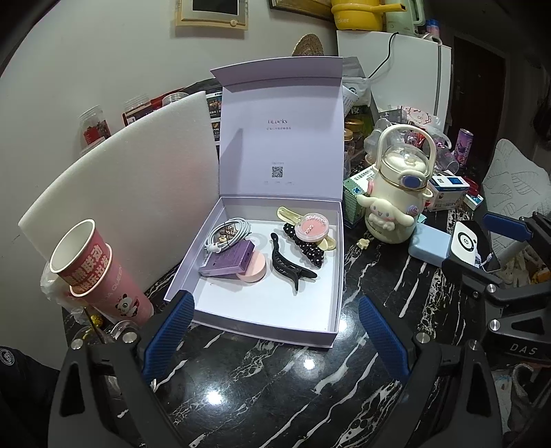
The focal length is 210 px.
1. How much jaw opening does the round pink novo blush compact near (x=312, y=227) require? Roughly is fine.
I'd estimate 0.05 m.
